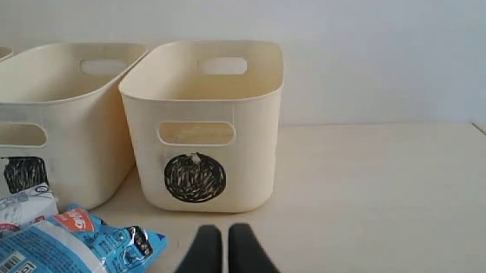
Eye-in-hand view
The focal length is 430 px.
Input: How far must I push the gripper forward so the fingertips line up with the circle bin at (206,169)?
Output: The circle bin at (206,169): 31.3 centimetres.
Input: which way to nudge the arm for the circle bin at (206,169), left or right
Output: Confirmed: left.
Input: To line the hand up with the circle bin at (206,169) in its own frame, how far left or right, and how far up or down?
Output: It's 1.8 centimetres to the left and 11.7 centimetres down in the gripper's frame.
